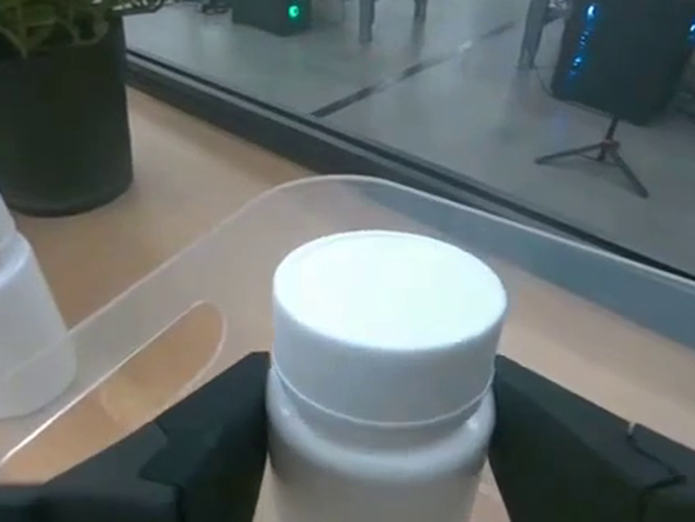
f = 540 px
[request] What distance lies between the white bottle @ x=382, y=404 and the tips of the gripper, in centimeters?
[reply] 3.4 cm
